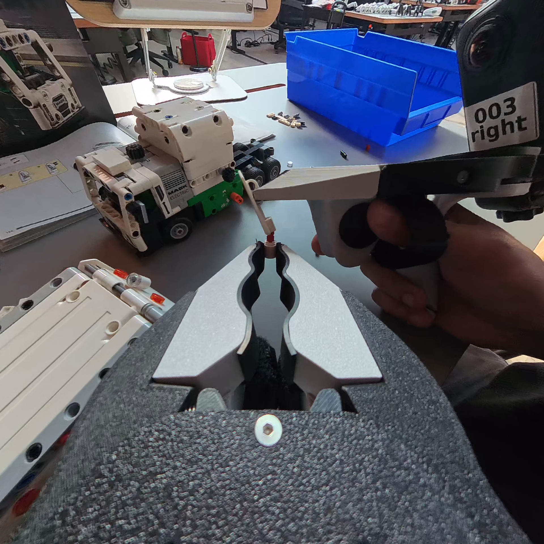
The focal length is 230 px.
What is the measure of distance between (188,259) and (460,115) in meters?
0.674

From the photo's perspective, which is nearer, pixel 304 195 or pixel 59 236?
pixel 304 195

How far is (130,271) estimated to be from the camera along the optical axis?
211 millimetres

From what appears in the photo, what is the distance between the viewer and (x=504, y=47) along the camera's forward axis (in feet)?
0.406

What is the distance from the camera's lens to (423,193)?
0.376ft

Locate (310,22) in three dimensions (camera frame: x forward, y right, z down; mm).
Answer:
(2961, 505, -3240)

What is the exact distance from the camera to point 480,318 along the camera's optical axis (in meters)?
0.153

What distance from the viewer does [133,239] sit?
0.624 ft

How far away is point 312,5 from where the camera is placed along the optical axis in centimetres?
224.2

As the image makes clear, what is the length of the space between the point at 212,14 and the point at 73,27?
203 millimetres

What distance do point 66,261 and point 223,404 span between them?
242 mm

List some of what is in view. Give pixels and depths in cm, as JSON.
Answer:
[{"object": "red axle pin", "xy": [270, 240], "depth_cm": 13.5}, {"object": "white panel assembly", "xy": [59, 338], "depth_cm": 11.2}, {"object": "blue bin", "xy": [374, 85], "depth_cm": 35.1}, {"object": "open instruction booklet", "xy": [38, 176], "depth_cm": 27.9}]

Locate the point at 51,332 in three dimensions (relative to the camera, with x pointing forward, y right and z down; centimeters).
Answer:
(11.3, -10.9, 3.0)

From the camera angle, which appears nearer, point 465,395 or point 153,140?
point 153,140

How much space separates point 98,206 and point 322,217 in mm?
193

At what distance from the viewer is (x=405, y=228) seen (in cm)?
11.9

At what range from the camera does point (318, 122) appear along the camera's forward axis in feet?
1.443

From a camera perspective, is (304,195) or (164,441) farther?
(304,195)
